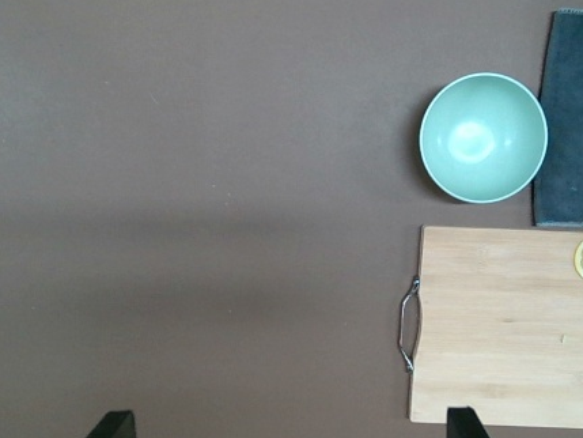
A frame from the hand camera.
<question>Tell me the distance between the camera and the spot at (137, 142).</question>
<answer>60.6 centimetres.</answer>
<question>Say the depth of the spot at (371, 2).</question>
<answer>57.2 centimetres.</answer>
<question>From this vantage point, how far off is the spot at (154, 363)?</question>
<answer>63.5 centimetres.</answer>
